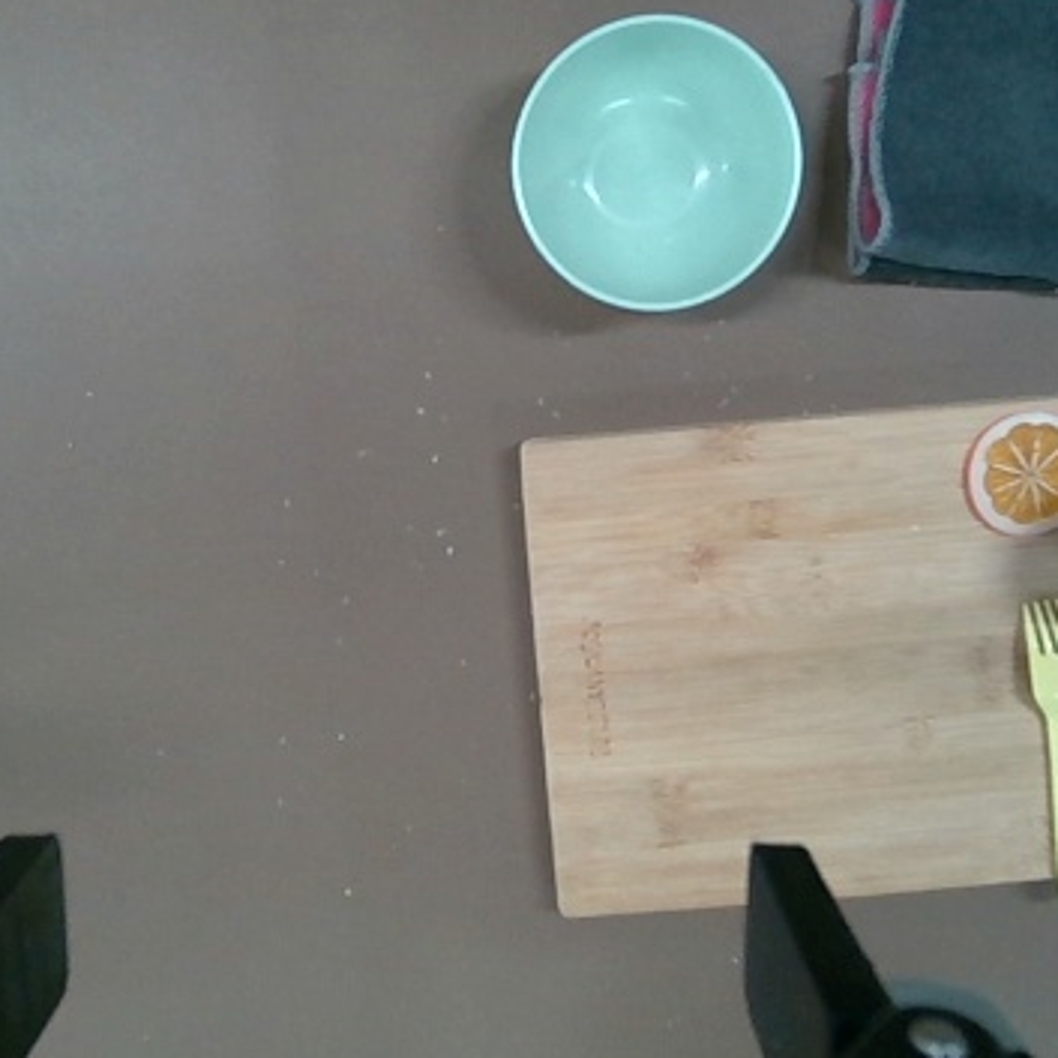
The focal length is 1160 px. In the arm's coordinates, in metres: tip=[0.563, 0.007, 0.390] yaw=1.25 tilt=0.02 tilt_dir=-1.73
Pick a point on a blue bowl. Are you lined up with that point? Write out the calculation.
Blue bowl: at (654, 142)
Where the gripper would land: (481, 477)
Error right in the picture ≈ 0.080 m
Error up in the picture ≈ 0.151 m
Picture right, in the arm's axes = (cos(yaw), sin(yaw)) = (cos(1.25), sin(1.25)) = (0.315, 0.949)
Picture up, in the arm's axes = (-sin(yaw), cos(yaw)) = (-0.949, 0.315)
Move = error right × picture right + error up × picture up = 0.080 × (0.315, 0.949) + 0.151 × (-0.949, 0.315) = (-0.118, 0.123) m
New position = tip + move = (0.563, 0.007) + (-0.118, 0.123) = (0.445, 0.130) m
Length of the move = √((-0.118)² + 0.123²) = 0.170 m
Lined up (within 0.02 m)? 0.170 ≥ 0.02, so no
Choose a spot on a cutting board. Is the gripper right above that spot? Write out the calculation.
Cutting board: at (774, 606)
Where the gripper would land: (481, 477)
Error right in the picture ≈ 0.136 m
Error up in the picture ≈ -0.061 m
Picture right, in the arm's axes = (cos(yaw), sin(yaw)) = (cos(1.25), sin(1.25)) = (0.315, 0.949)
Picture up, in the arm's axes = (-sin(yaw), cos(yaw)) = (-0.949, 0.315)
Move = error right × picture right + error up × picture up = 0.136 × (0.315, 0.949) + (-0.061) × (-0.949, 0.315) = (0.101, 0.110) m
New position = tip + move = (0.563, 0.007) + (0.101, 0.110) = (0.664, 0.117) m
Length of the move = √(0.101² + 0.110²) = 0.149 m
Lined up (within 0.02 m)? 0.149 ≥ 0.02, so no
